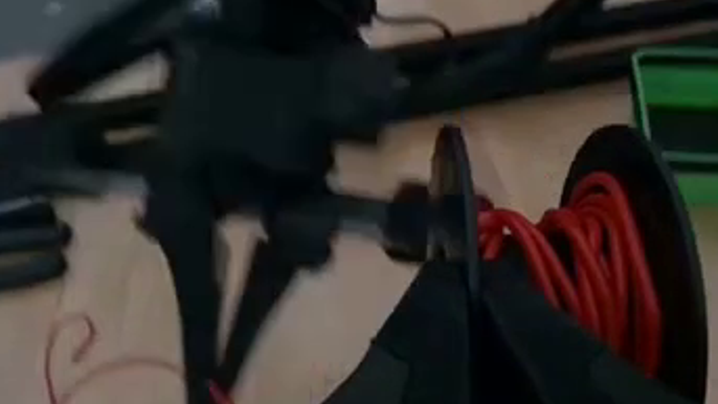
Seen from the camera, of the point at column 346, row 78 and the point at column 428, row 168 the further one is the point at column 428, row 168.
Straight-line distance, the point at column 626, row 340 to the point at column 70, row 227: 45 centimetres.
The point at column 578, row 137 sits 50 centimetres from the camera.
